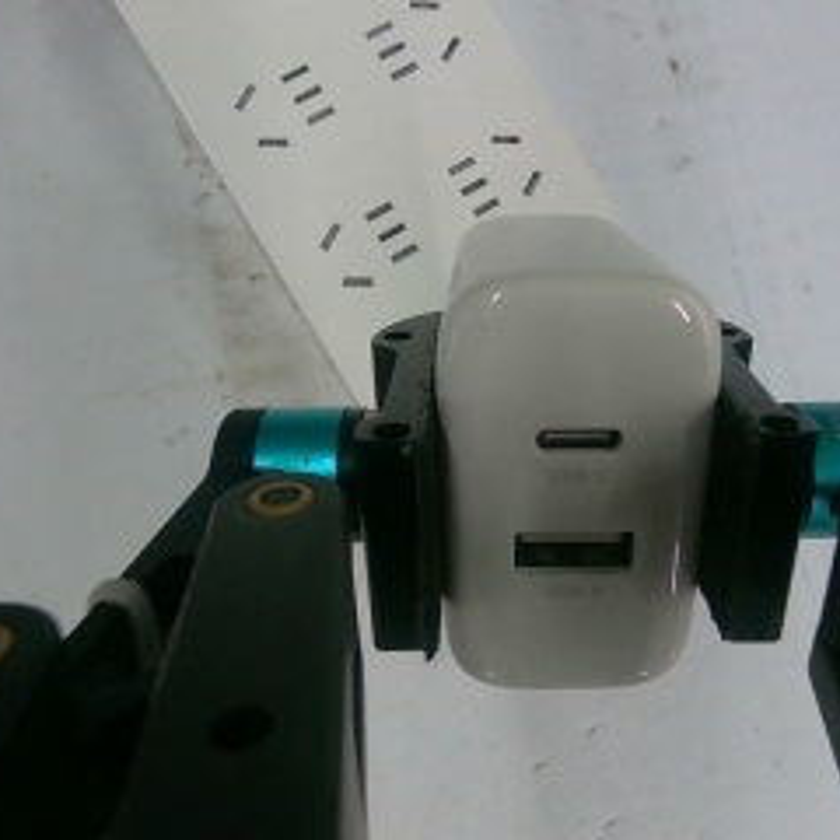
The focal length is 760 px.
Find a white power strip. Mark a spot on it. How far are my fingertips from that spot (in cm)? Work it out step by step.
Where the fingertips would meet: at (552, 463), depth ≈ 11.2 cm
White power strip: at (376, 127), depth ≈ 20.0 cm
Forward = object depth − fingertip depth = 20.0 − 11.2 = 8.8 cm
Right of the fingertips ≈ -3.9 cm
Down from the fingertips ≈ -8.3 cm
Distance = √(forward² + right² + down²) = √(8.8² + (-3.9)² + (-8.3)²) = 12.7 cm
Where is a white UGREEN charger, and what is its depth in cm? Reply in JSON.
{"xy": [579, 337], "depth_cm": 8.4}
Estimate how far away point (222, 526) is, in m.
0.070
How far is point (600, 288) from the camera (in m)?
0.085
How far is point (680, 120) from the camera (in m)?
0.243
